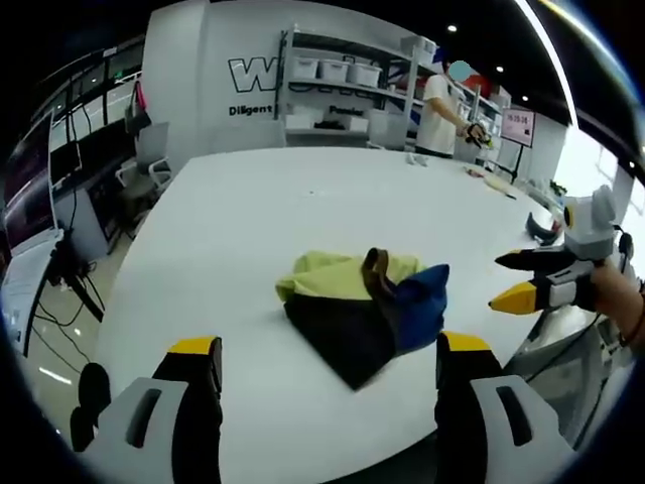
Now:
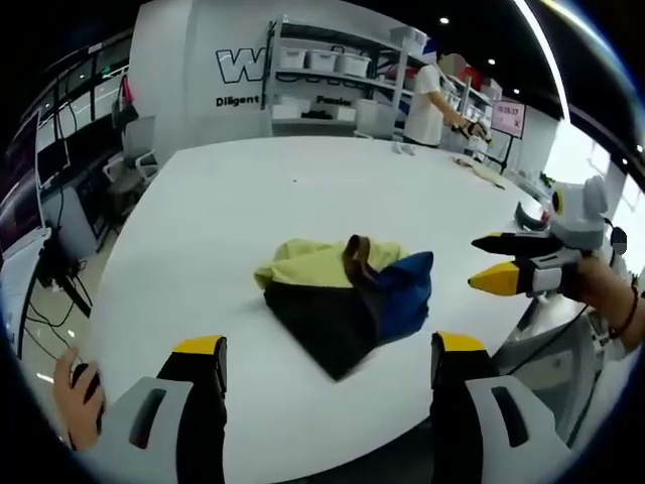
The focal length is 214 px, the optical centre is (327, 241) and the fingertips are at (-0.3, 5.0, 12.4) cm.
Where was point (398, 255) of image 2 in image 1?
[415, 268]
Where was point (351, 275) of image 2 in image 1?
[370, 288]
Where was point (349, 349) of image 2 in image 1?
[368, 360]
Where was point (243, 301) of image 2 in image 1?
[262, 313]
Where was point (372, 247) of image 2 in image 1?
[390, 260]
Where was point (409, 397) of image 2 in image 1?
[423, 407]
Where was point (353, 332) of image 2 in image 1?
[371, 343]
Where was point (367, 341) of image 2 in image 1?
[385, 352]
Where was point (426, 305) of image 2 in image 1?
[442, 316]
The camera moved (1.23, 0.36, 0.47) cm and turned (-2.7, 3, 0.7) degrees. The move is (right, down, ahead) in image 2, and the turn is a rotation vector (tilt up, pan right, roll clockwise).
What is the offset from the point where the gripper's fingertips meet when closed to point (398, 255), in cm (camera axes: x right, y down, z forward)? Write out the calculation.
In image 1: (415, 268)
Lens distortion: small
With the camera's turn undone = (415, 268) rotated by (2.7, -3, -0.7) degrees = (402, 256)
Parallax in x = 402 − 398 = 4 px, too small to triangulate
Depth by eye ≈ 31.8 cm
Right of the camera ≈ 11.0 cm
Down from the camera ≈ 2.1 cm
From the fingertips = (right, down, depth) − fingertips = (11.0, 2.1, 31.8) − (-0.3, 5.0, 12.4) = (11.3, -2.9, 19.4) cm
Between the fingers? no
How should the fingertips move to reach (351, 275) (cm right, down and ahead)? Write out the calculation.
In image 1: (370, 288)
Lens distortion: small
With the camera's turn undone = (370, 288) rotated by (2.7, -3, -0.7) degrees = (359, 277)
Parallax in x = 359 − 351 = 8 px, too small to triangulate
Depth by eye ≈ 27.8 cm
Right of the camera = (x − centre x) × depth ÷ focal length = (351 − 327) × 27.8 ÷ 214 = 3.1 cm
Down from the camera = (y − centre y) × depth ÷ focal length = (275 − 241) × 27.8 ÷ 214 = 4.4 cm
From the fingertips = (right, down, depth) − fingertips = (3.1, 4.4, 27.8) − (-0.3, 5.0, 12.4) = (3.4, -0.6, 15.4) cm
Between the fingers? no
